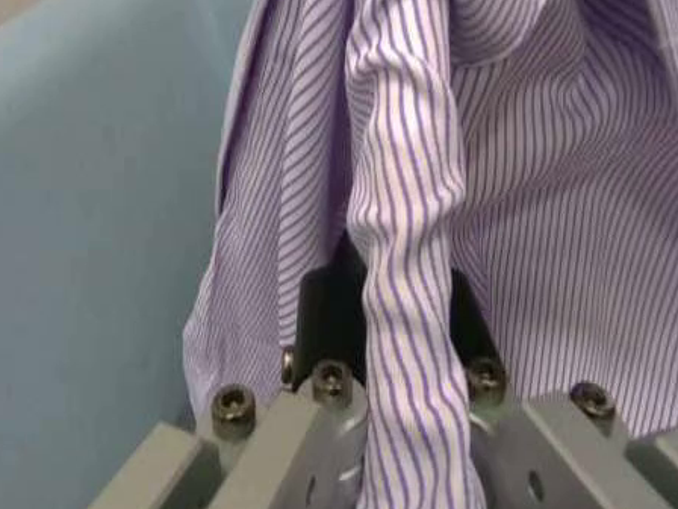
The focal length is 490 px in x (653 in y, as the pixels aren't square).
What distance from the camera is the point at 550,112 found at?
0.493ft

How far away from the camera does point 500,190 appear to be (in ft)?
0.52

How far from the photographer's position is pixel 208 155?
0.69m

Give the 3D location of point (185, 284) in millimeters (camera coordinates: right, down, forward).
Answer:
(-207, 30, 653)

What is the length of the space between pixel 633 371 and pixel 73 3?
59.3 centimetres

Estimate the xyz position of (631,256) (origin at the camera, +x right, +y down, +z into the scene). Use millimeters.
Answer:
(99, 1, 168)

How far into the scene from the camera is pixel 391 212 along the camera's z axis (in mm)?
99

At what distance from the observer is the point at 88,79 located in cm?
52.1

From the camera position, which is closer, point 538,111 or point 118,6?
point 538,111

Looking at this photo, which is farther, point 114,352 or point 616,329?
point 114,352

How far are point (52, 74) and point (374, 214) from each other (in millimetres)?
508

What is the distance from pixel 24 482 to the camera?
17.88 inches

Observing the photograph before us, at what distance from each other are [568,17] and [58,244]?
19.39 inches

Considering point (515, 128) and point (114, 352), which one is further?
point (114, 352)

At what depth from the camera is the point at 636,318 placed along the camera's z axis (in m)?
0.17

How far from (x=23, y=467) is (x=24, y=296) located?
12.2cm

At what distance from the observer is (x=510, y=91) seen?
144 millimetres

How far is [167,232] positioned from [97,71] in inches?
6.49

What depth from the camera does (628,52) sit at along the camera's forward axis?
0.15 metres

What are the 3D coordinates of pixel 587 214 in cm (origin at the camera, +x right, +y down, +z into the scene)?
(8.3, -1.0, 16.5)

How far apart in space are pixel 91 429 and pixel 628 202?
53.8 cm
